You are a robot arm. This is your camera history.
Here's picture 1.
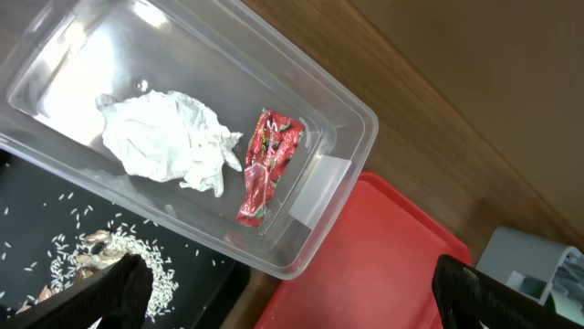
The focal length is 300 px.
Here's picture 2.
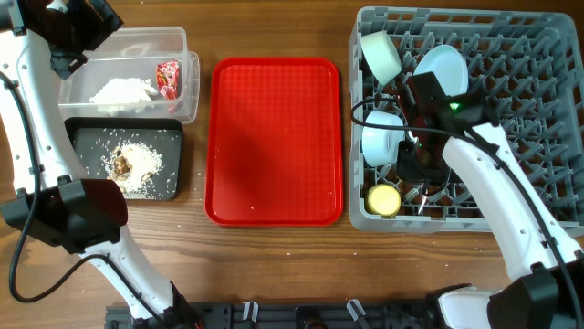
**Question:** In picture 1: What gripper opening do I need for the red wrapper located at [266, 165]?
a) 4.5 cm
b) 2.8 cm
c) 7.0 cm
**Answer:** a

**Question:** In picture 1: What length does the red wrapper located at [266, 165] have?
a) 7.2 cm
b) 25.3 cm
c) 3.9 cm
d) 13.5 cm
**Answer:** d

